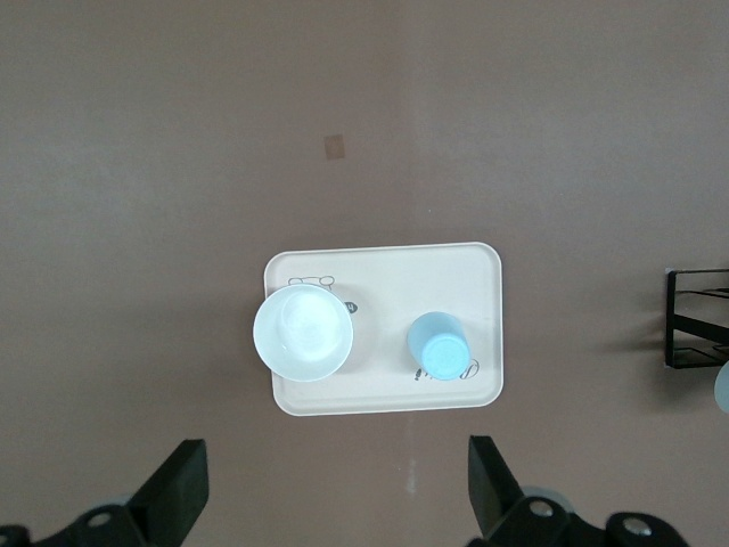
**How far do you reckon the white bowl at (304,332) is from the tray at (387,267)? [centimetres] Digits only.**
13.6

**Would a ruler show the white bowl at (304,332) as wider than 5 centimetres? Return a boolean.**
True

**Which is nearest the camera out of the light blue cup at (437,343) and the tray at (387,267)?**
light blue cup

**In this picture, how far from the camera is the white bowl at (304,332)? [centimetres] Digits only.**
56.8

